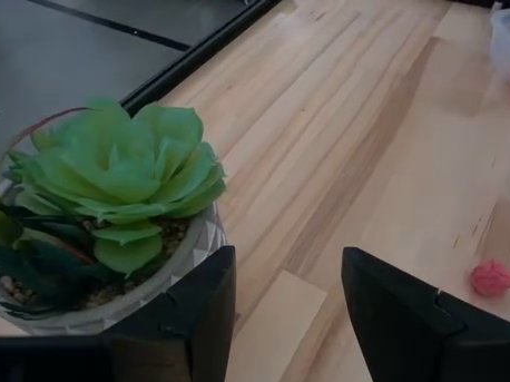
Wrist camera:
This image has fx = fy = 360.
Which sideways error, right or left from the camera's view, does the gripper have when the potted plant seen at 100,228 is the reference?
Right

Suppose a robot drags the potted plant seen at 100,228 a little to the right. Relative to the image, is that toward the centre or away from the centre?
Toward the centre

